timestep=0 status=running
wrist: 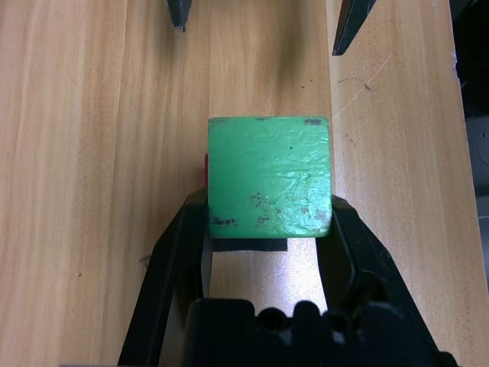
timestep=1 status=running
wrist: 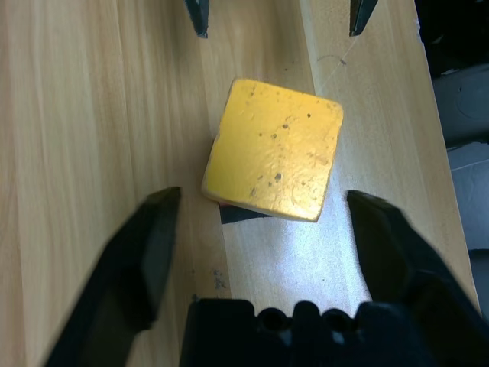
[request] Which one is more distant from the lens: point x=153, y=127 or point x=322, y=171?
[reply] point x=153, y=127
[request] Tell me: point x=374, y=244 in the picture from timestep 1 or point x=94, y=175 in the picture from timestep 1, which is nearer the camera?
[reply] point x=374, y=244 in the picture from timestep 1
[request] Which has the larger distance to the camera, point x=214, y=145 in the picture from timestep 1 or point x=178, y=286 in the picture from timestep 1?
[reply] point x=178, y=286 in the picture from timestep 1
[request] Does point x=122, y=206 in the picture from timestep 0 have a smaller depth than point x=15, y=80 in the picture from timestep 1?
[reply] yes
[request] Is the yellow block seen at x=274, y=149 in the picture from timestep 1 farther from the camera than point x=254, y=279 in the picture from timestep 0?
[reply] no
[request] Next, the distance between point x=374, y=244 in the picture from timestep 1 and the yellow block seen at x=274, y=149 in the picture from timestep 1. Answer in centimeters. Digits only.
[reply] 4.5
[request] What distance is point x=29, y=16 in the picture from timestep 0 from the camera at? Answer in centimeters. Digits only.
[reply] 20.1
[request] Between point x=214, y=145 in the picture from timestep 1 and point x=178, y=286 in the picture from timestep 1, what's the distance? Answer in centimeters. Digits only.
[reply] 14.2
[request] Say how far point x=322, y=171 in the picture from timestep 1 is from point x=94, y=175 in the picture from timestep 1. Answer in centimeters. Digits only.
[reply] 17.5
